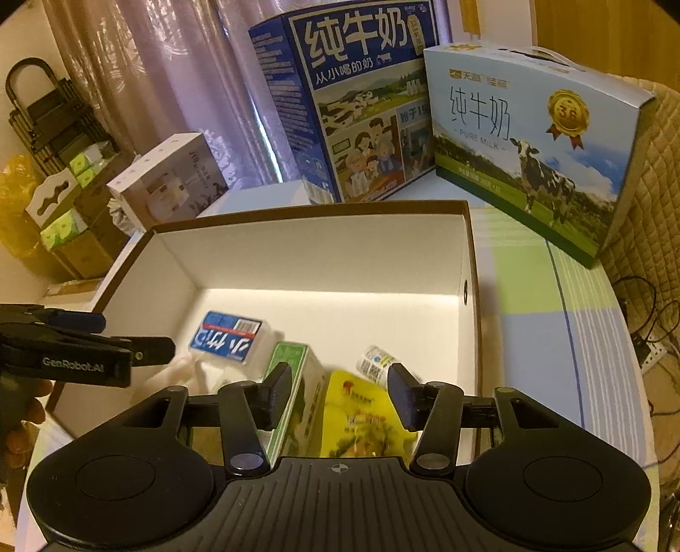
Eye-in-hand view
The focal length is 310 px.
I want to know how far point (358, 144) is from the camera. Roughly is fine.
The camera is 0.36m from point (358, 144).
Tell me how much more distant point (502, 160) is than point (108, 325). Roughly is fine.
Point (502, 160) is farther by 0.05m.
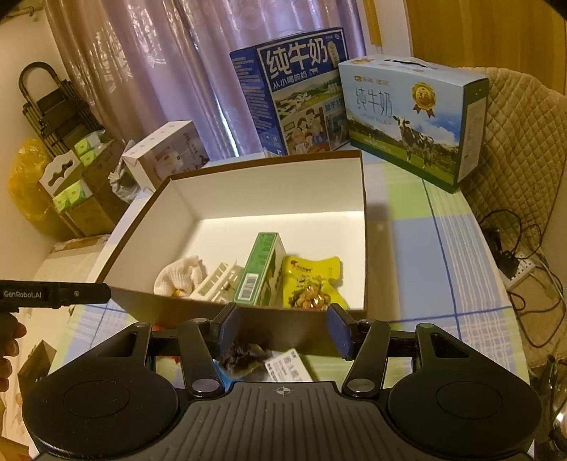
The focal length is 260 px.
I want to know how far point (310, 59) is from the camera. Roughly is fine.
The camera is 0.41m from point (310, 59).
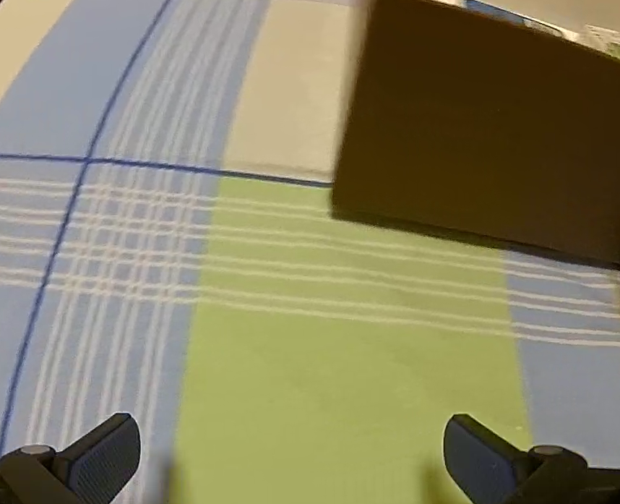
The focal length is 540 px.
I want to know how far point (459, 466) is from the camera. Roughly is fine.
The camera is 0.12m from point (459, 466).
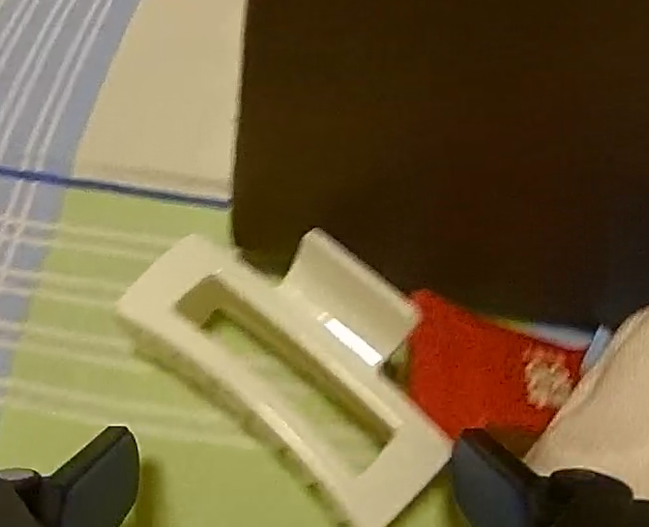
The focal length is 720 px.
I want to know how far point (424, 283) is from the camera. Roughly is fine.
The camera is 0.20m from point (424, 283).
